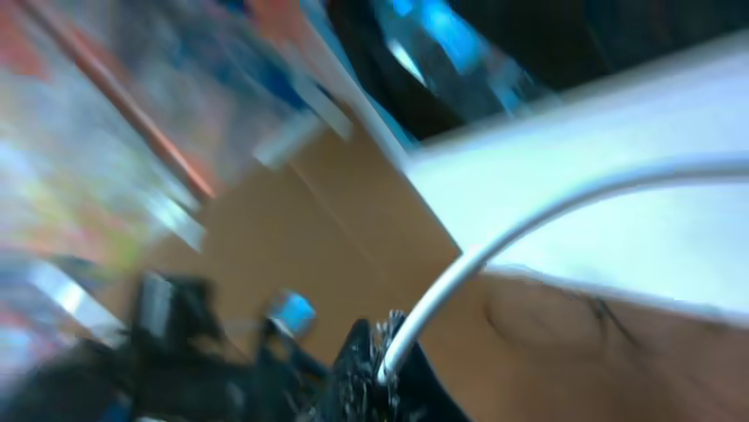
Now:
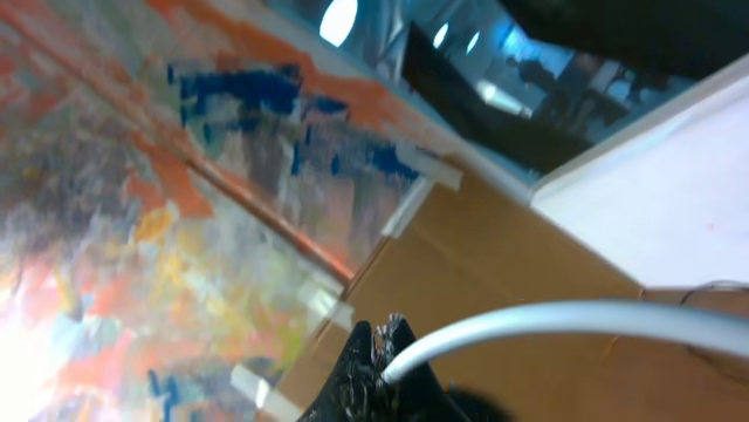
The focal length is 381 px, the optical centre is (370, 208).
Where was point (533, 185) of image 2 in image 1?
[411, 153]
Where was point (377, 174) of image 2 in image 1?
[267, 96]
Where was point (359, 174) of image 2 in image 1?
[249, 90]
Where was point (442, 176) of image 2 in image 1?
[334, 120]
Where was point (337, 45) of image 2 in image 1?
out of view
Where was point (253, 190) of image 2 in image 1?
[110, 66]
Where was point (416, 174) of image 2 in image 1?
[305, 107]
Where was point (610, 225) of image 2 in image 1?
[463, 207]
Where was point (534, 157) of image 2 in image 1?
[419, 126]
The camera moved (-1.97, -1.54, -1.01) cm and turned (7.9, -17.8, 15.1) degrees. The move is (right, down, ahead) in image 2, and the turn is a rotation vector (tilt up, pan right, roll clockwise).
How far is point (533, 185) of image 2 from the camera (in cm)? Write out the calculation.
Match in image 1: (411, 153)
Lens distortion: small
Without the rotation = (411, 153) rotated by (-7.9, 17.8, -15.1) degrees = (526, 178)
Parallax in x = 526 − 533 = -7 px, too small to triangulate
Depth ≈ 101.1 cm
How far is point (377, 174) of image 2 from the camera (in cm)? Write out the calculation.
Match in image 1: (267, 96)
Lens distortion: small
Without the rotation = (267, 96) rotated by (-7.9, 17.8, -15.1) degrees = (371, 168)
Parallax in x = 371 − 377 = -6 px, too small to triangulate
Depth ≈ 103.3 cm
